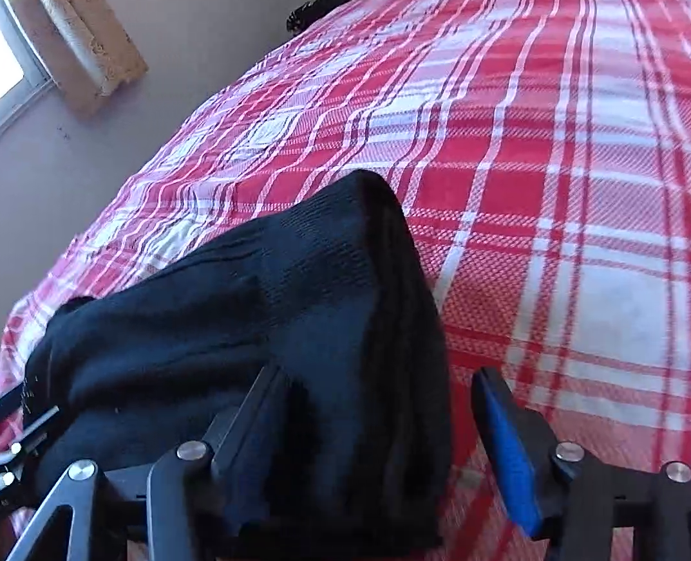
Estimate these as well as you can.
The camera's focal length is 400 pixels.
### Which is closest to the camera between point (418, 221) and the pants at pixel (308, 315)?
the pants at pixel (308, 315)

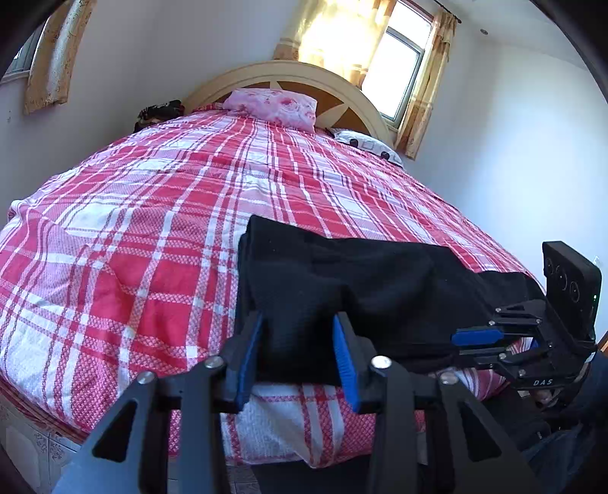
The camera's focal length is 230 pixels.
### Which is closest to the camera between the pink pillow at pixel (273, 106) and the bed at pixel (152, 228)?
the bed

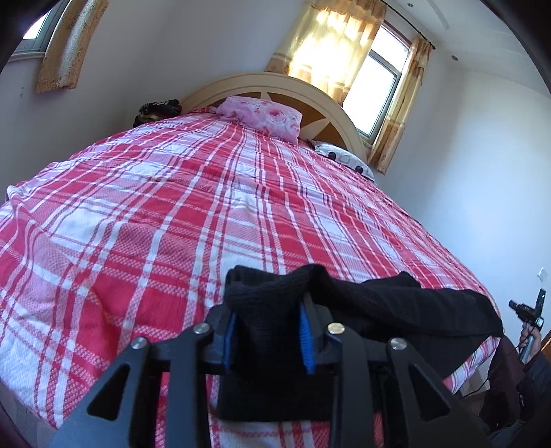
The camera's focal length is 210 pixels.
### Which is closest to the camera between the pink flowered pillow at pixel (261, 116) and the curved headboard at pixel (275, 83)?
the pink flowered pillow

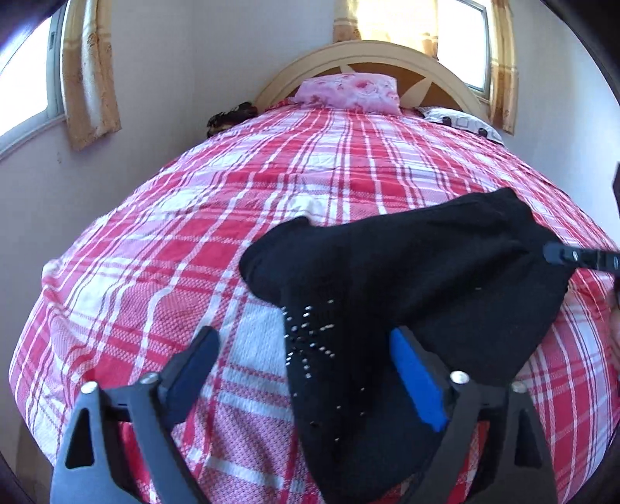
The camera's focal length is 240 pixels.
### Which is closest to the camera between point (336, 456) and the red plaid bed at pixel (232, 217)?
point (336, 456)

